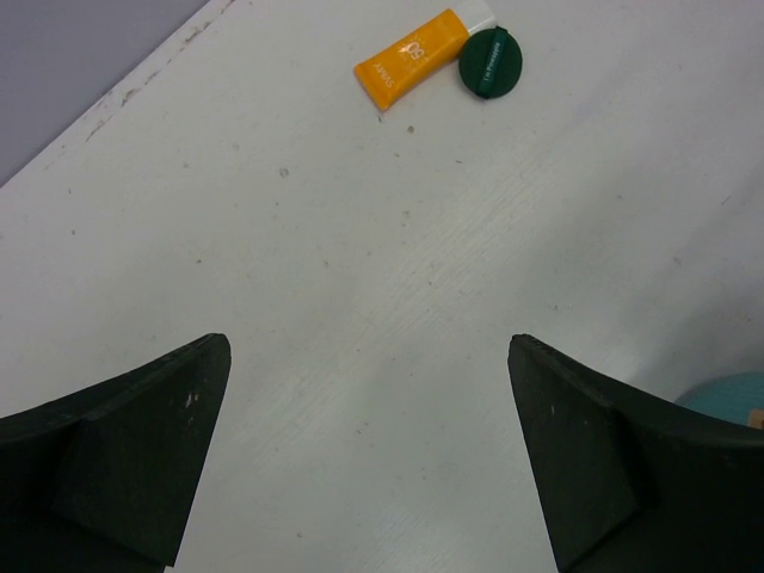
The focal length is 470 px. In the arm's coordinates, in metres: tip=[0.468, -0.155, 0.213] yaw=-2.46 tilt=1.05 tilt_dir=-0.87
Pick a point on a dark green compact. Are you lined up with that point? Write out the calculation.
Dark green compact: pixel (492, 56)
Spot straight below the gripper: (390, 358)
Error right in the picture ≈ 0.082 m
Error up in the picture ≈ 0.232 m
Picture right, in the arm's axes = (cos(yaw), sin(yaw)) = (cos(-2.46), sin(-2.46)) = (-0.777, -0.630)
Picture up, in the arm's axes = (-sin(yaw), cos(yaw)) = (0.630, -0.777)
Move = error right × picture right + error up × picture up = 0.082 × (-0.777, -0.630) + 0.232 × (0.630, -0.777) = (0.082, -0.232) m
Target = tip + move = (0.468, -0.155) + (0.082, -0.232) = (0.550, -0.387) m
Length of the move = √(0.082² + (-0.232)²) = 0.246 m
Lined up (within 0.02 m)? 0.246 ≥ 0.02, so no
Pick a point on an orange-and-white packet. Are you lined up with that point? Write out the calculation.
Orange-and-white packet: pixel (431, 47)
Spot straight below the gripper: (390, 358)
Error right in the picture ≈ 0.035 m
Error up in the picture ≈ 0.242 m
Picture right, in the arm's axes = (cos(yaw), sin(yaw)) = (cos(-2.46), sin(-2.46)) = (-0.777, -0.630)
Picture up, in the arm's axes = (-sin(yaw), cos(yaw)) = (0.630, -0.777)
Move = error right × picture right + error up × picture up = 0.035 × (-0.777, -0.630) + 0.242 × (0.630, -0.777) = (0.125, -0.210) m
Target = tip + move = (0.468, -0.155) + (0.125, -0.210) = (0.593, -0.365) m
Length of the move = √(0.125² + (-0.210)²) = 0.244 m
Lined up (within 0.02 m)? 0.244 ≥ 0.02, so no
